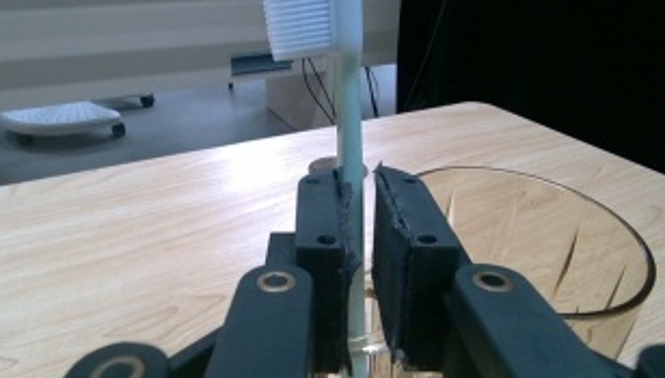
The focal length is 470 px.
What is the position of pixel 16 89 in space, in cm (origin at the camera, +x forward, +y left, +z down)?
(122.5, 86.4, -27.1)

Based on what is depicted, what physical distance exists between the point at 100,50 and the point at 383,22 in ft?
2.858

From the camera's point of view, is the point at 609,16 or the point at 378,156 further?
the point at 609,16

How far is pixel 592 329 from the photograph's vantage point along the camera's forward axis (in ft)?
0.379

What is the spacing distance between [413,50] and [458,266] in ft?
4.841

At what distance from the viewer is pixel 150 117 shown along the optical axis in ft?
6.803

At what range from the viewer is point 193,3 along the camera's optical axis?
4.423ft

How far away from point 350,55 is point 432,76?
1.449m

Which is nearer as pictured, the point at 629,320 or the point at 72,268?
the point at 629,320

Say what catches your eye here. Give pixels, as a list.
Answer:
- pale handle (348, 154)

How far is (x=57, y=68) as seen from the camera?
1250 mm

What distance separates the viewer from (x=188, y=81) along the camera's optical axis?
4.766 ft

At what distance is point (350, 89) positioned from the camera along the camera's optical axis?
8.5cm

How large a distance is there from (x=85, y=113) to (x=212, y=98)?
662 millimetres

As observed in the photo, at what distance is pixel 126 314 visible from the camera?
23.7 cm

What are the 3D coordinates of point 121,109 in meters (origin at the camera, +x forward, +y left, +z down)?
(2.158, 0.996, -0.378)

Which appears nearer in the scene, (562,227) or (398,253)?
(398,253)

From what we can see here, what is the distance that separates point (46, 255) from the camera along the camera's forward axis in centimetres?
27.4
